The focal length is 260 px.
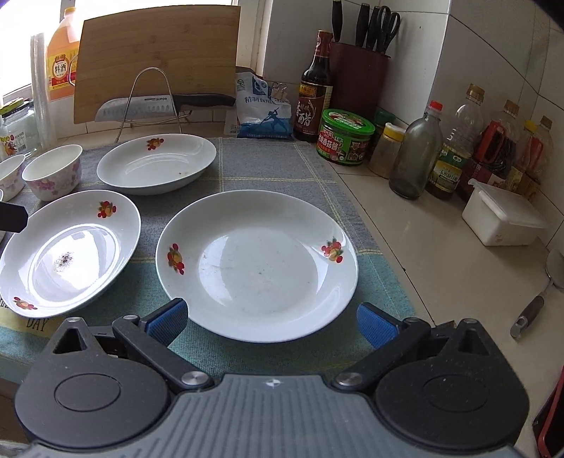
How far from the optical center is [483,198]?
32.5 cm

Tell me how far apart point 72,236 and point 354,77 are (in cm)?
55.8

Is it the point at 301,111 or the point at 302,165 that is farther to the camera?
the point at 301,111

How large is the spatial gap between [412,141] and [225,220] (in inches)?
12.33

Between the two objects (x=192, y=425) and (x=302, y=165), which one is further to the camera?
(x=302, y=165)

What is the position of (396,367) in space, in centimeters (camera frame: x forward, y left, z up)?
(6.2, -3.5, -3.5)

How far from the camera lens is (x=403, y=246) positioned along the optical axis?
0.31m

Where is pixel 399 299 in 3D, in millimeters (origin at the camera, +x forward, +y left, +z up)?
(239, -128, -57)

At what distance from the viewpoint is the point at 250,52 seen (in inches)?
21.22

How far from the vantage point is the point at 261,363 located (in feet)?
0.60

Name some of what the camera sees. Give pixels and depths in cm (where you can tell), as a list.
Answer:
- white box [501, 218]
- stained plate [67, 250]: 22.5 cm
- spatula [533, 308]
- green jar [347, 137]: 42.1 cm

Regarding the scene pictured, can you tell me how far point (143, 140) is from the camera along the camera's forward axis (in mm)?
386

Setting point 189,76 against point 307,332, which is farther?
point 189,76

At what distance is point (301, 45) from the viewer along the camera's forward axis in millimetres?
467

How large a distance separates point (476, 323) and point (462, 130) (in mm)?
453

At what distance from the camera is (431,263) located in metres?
0.29

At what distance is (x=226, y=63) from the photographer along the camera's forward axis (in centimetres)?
44.0

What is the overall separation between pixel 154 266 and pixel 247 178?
0.20 meters
